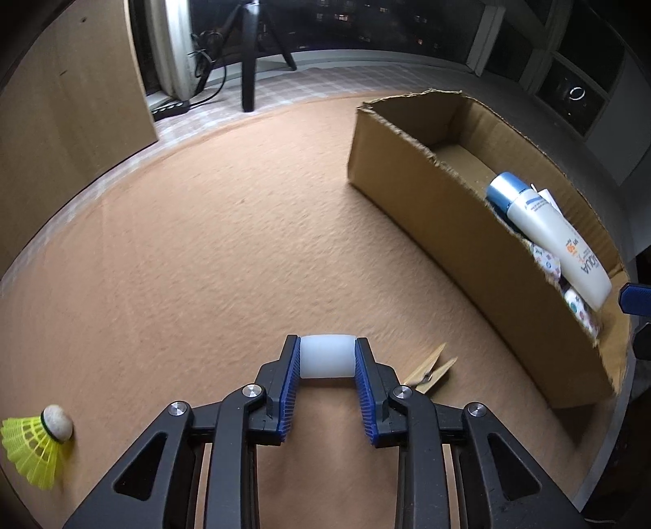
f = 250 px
What distance separates the tan mat @ (195, 243) from the camera? [centimeters]
14.5
What's the straight distance from the clothespin @ (426, 368) over to the white cap @ (327, 356)? [centimeters]
5.2
Report the depth value at the clothespin @ (426, 368). [centimeters]
11.7
Estimate the distance between the camera and the white cap @ (327, 356). [centimeters]
11.4
I'm trying to figure out if the surface at (426, 326) or the surface at (453, 415) is closer to the camera. Which?
surface at (453, 415)
